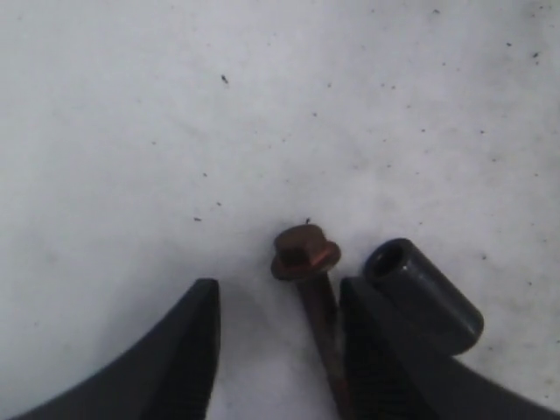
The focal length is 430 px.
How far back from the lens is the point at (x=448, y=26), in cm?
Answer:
12.0 cm.
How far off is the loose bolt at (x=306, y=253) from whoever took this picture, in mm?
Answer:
112 mm.
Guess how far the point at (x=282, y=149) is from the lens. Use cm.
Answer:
12.0 cm.
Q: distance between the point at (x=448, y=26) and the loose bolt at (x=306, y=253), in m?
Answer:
0.074 m.
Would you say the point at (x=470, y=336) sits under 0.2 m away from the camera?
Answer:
Yes.
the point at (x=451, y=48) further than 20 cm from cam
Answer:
No.
